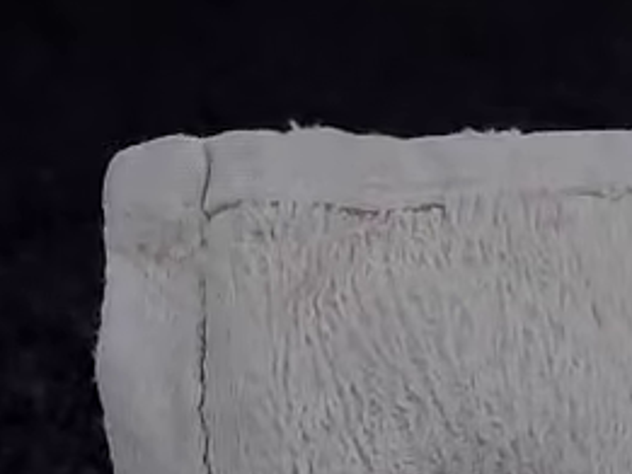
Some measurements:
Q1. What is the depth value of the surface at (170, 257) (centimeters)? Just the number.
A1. 15.7

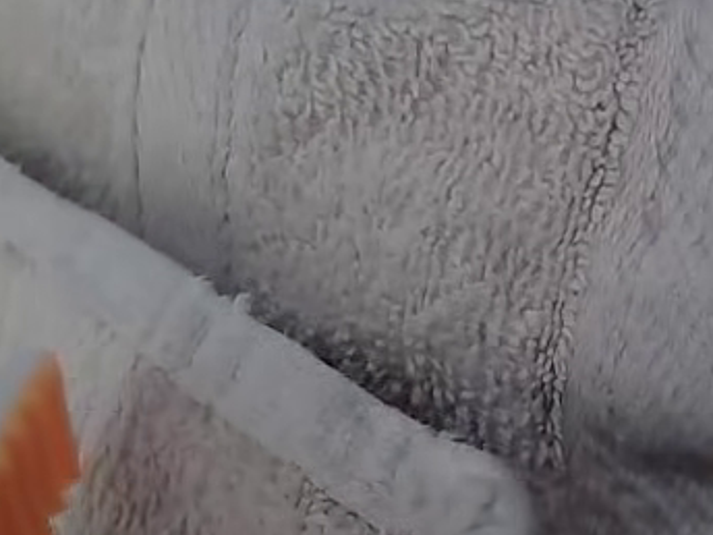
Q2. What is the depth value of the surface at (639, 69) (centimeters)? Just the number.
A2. 11.0

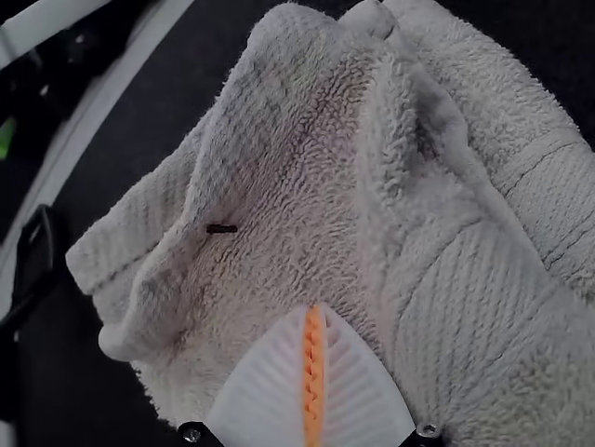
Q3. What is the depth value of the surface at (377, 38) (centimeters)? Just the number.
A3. 11.0

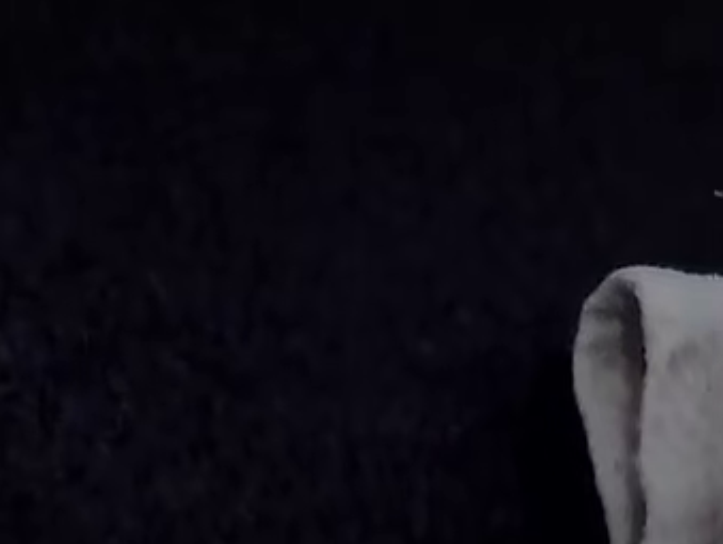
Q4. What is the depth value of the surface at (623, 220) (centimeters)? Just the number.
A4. 22.6

